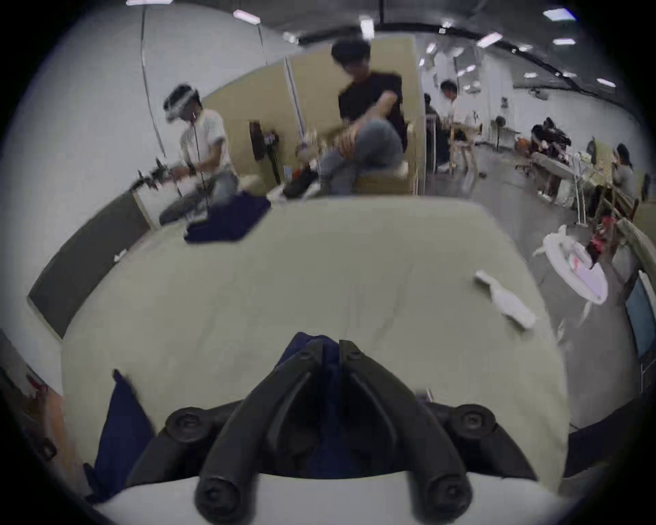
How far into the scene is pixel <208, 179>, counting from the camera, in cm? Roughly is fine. ~103 cm
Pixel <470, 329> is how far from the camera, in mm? ~226 mm
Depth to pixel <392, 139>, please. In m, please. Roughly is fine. ~0.70 m
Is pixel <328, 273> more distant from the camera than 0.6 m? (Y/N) N
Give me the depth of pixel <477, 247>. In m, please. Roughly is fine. ~0.35 m
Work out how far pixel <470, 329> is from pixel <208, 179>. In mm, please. ~1429 mm
